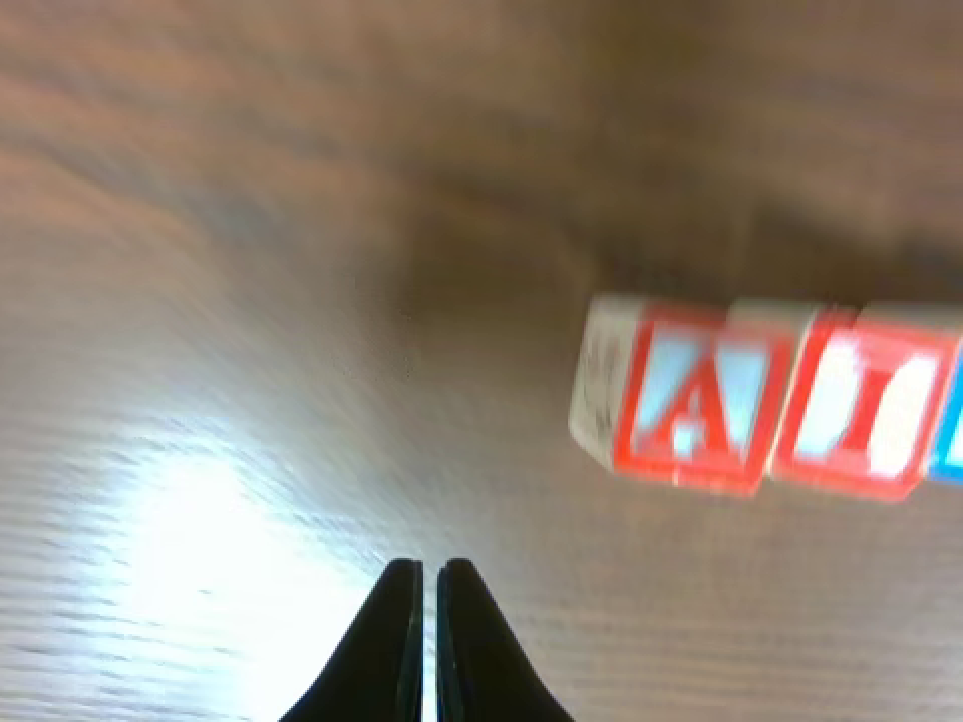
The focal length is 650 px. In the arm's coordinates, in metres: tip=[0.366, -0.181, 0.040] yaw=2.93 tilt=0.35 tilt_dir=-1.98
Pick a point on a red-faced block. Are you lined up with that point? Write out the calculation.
Red-faced block: at (873, 370)
Going straight down, the gripper lands at: (406, 488)
Gap right in the picture ≈ 0.081 m
Gap up in the picture ≈ 0.031 m
Picture right, in the arm's axes = (cos(yaw), sin(yaw)) = (cos(2.93), sin(2.93)) = (-0.978, 0.210)
Picture up, in the arm's axes = (-sin(yaw), cos(yaw)) = (-0.210, -0.978)
Move = gap right × picture right + gap up × picture up = 0.081 × (-0.978, 0.210) + 0.031 × (-0.210, -0.978) = (-0.086, -0.013) m
Target = tip + move = (0.366, -0.181) + (-0.086, -0.013) = (0.280, -0.194) m
Distance to move = √((-0.086)² + (-0.013)²) = 0.087 m
Lined up (within 0.02 m)? 0.087 ≥ 0.02, so no
